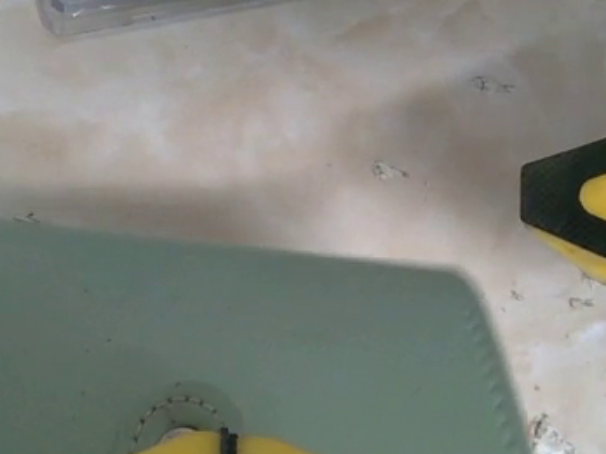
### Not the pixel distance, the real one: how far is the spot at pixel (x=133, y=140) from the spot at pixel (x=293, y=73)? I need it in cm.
Somewhere around 5.4 centimeters.

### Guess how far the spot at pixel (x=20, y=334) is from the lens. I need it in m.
I'd estimate 0.108 meters.

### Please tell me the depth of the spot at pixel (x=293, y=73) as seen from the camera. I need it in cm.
That's 20.8 centimeters.

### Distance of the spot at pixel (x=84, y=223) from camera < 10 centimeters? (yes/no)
no

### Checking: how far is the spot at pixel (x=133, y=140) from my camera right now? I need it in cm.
18.4 centimeters from the camera.

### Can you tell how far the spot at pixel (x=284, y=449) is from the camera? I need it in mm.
It's roughly 86 millimeters from the lens.

